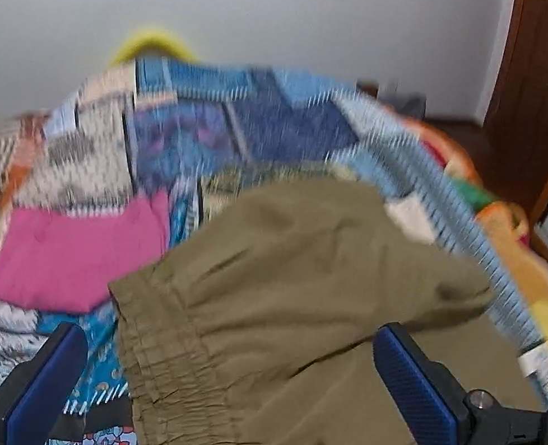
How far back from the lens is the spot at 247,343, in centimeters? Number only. 23.6
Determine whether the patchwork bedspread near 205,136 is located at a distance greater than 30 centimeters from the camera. yes
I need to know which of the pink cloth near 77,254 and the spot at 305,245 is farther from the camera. pink cloth near 77,254
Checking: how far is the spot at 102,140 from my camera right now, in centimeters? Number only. 54.8
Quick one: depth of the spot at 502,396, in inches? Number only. 9.7
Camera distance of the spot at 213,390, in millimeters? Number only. 205
